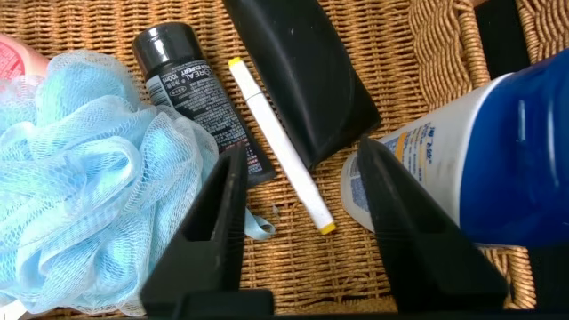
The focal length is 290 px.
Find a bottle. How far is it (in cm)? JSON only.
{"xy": [481, 152], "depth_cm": 8.2}
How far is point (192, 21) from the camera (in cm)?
24.7
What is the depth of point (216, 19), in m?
0.248
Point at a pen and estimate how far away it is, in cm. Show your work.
Pixel: (280, 146)
Endpoints: (233, 59), (329, 231)
Size in the image = sqrt((329 - 233)^2 + (231 - 59)^2) = 197 px
Physical size ≈ 15.7 cm
Distance = focal length * physical size / size in the image = 290 * 15.7 / 197 = 23.1 cm
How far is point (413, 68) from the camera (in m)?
0.236
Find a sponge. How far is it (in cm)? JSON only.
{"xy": [80, 196], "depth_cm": 11.9}
